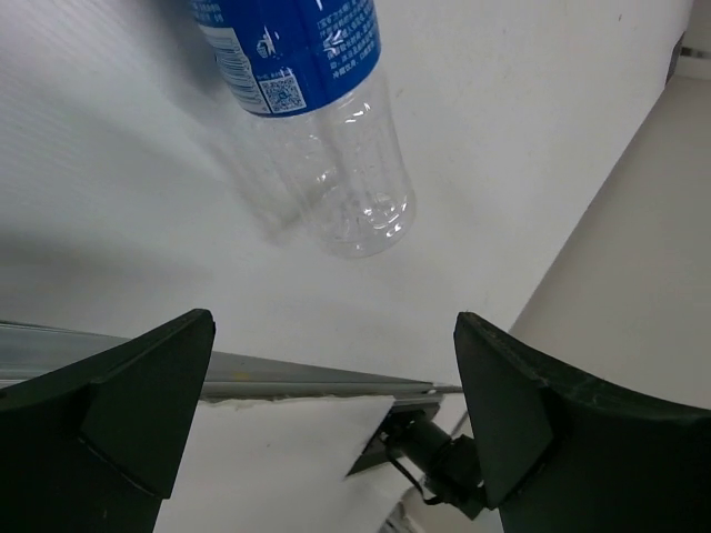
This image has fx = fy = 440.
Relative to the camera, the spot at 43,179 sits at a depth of 6.4 in.
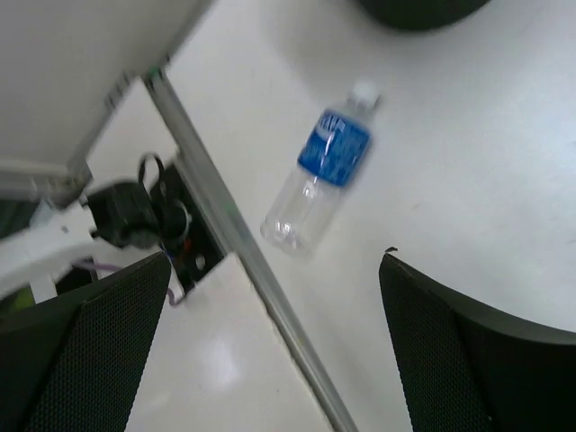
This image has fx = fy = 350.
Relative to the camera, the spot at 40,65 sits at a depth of 22.8 in.
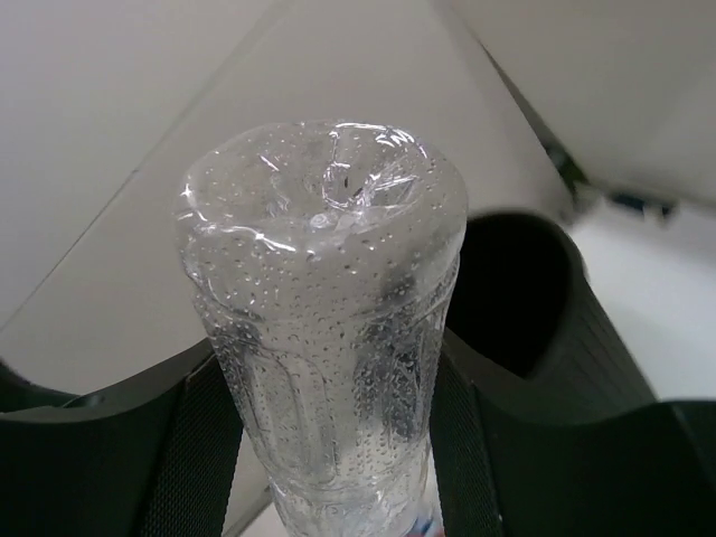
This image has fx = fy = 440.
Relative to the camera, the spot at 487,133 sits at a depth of 27.0 in.
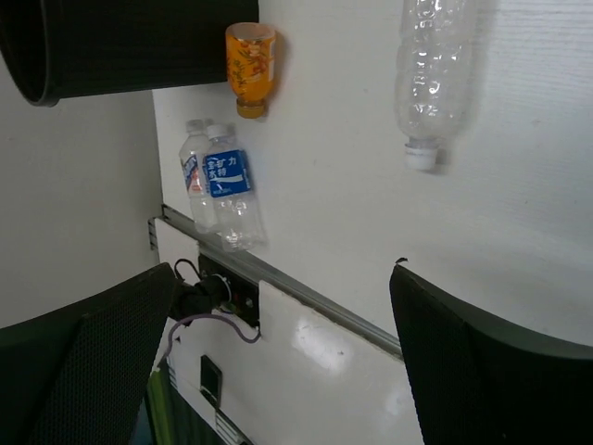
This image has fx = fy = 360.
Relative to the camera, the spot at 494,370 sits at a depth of 2.8 in.
